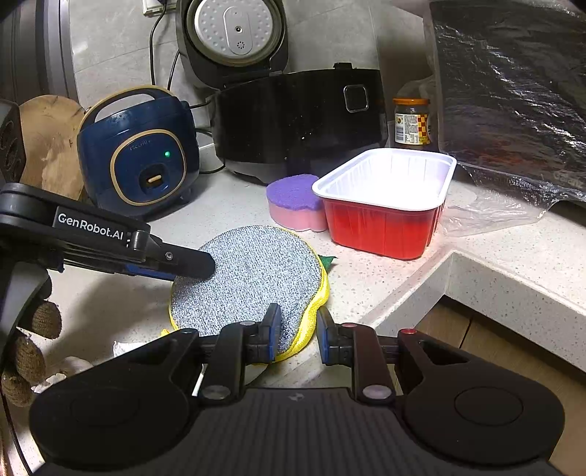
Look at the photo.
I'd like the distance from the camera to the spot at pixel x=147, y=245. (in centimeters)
12.9 centimeters

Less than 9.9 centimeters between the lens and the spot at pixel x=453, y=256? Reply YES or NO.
NO

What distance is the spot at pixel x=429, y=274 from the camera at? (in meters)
0.195 meters

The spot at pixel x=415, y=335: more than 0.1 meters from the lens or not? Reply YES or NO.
NO

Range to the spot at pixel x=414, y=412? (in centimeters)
4.7 centimeters

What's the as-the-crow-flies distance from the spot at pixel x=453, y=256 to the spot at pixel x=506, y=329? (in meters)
0.098 meters

